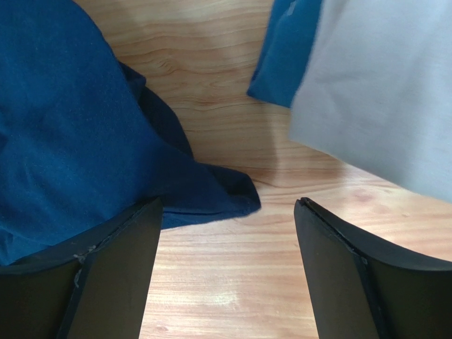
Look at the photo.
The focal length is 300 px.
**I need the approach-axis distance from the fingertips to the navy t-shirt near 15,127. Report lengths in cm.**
4.4 cm.

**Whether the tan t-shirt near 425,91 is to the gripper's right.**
Yes.

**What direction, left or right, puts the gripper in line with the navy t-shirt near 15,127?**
Left.

